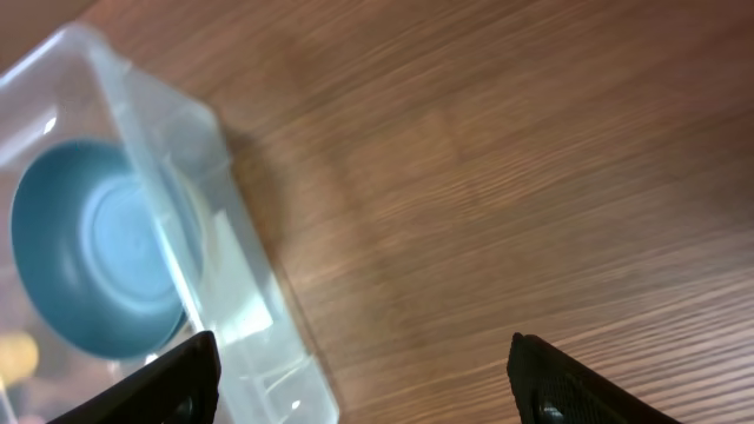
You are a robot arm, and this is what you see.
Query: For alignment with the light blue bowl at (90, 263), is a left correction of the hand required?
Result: yep
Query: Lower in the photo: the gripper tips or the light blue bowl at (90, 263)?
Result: the gripper tips
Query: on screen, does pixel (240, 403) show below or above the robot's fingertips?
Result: below
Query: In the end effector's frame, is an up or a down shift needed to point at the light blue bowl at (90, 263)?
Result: down
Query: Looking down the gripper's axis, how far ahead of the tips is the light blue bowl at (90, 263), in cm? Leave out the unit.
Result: 25.7
